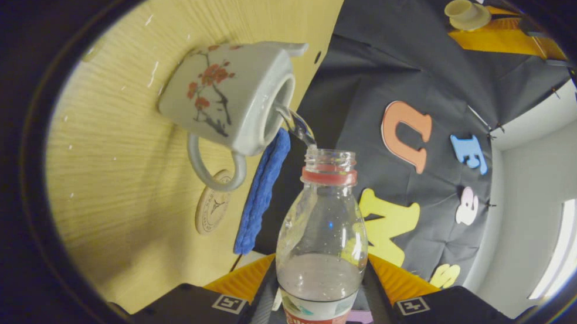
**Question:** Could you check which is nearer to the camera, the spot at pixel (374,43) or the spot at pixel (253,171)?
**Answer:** the spot at pixel (253,171)

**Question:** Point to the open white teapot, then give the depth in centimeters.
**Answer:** (228,96), 7 centimetres

